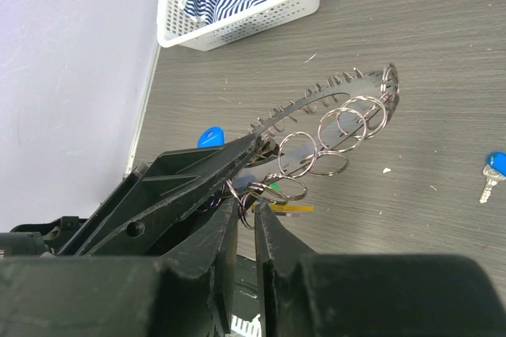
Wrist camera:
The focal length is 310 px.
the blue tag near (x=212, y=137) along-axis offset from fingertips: 8 cm
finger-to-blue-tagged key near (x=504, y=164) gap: 38 cm
